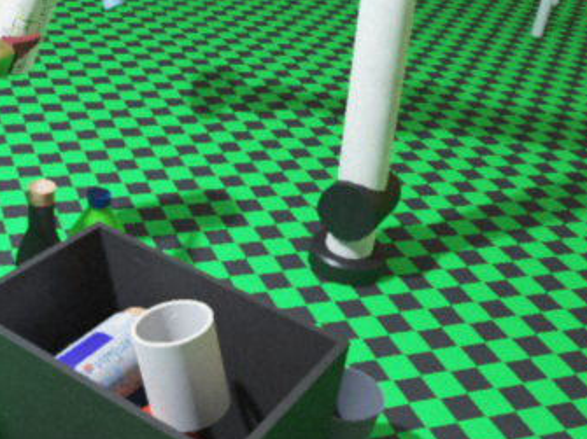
**Question:** Depth of the surface at 76,296 from the viewer (cm)?
**Answer:** 89.8

**Question:** Measure the mug at pixel 181,366 to the can at pixel 20,6, straight line. Answer in cm.
**Answer:** 46.6

**Question:** Less than 160 centimeters between the lens and the mug at pixel 181,366?
**Answer:** Yes

**Question:** Does the can at pixel 20,6 fall at a range of less than 37 centimeters from the camera?
**Answer:** No

**Question:** depth of the surface at 212,434
Answer in cm.
**Answer:** 92.2

**Question:** nearer the camera? the surface at 58,170 or the surface at 111,231
**Answer:** surface at 111,231

**Question:** From where this photo was taken, how far away is the surface at 400,345 (cm)?
**Answer:** 116.1

**Question:** Length of the straight line joining the surface at 58,170 and the surface at 111,231 (cm)?
**Answer:** 58.4

